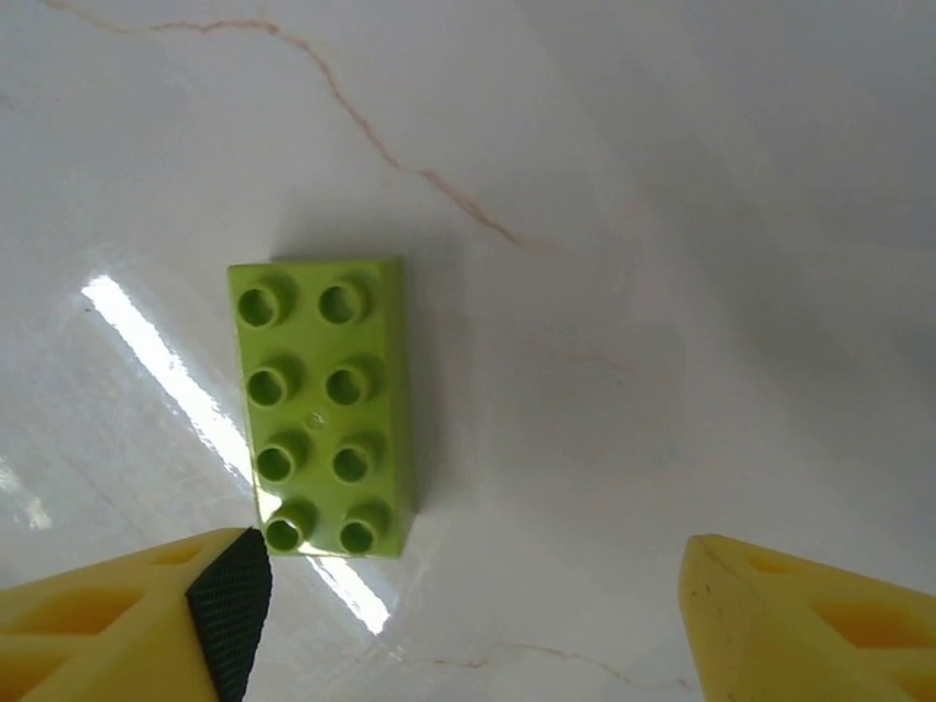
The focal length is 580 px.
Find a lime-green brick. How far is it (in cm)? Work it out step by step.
Position in the image: (319, 322)
Opposite edges: (315, 262), (331, 552)
Apparent size = √((331 - 315)² + (552 - 262)²) = 290 px
True size ≈ 6.2 cm
Distance from the camera = focal length · true size / apparent size = 580 · 6.2 / 290 = 12.4 cm
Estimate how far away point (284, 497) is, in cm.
12.2
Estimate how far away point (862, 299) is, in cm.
11.9
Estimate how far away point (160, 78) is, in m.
0.12
